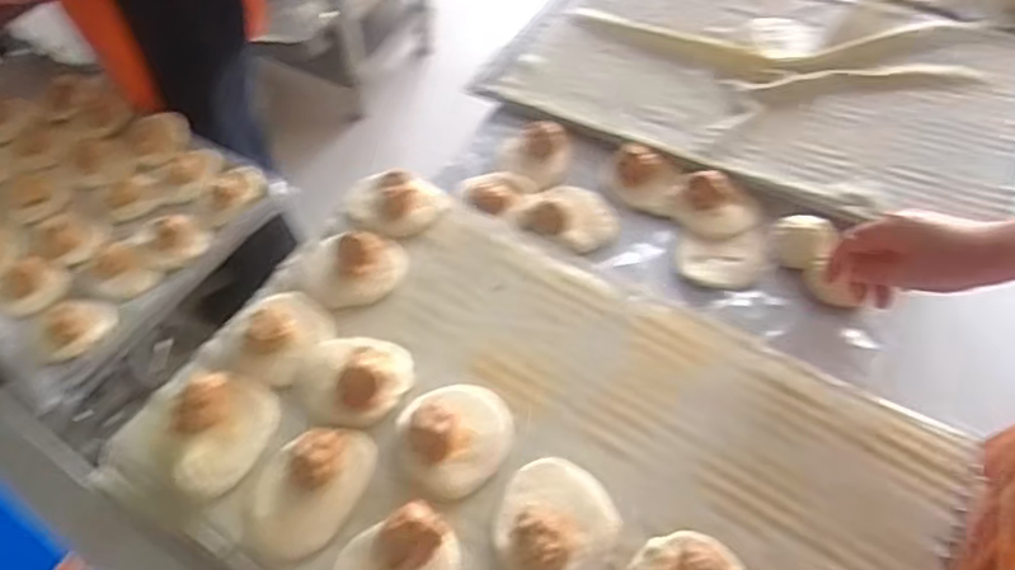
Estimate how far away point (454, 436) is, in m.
0.64
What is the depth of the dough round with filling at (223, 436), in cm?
67.9
